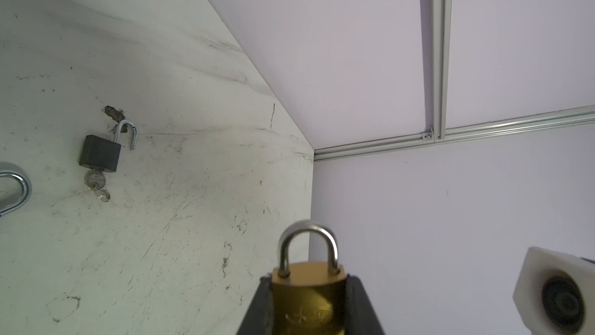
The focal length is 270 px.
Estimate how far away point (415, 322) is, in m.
0.656
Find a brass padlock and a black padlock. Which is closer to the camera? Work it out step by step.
Brass padlock: pixel (309, 283), depth ≈ 8.7 cm
Black padlock: pixel (101, 150), depth ≈ 26.9 cm
Depths: 8.7 < 26.9
Answer: brass padlock
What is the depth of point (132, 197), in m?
0.303
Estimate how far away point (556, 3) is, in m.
0.466
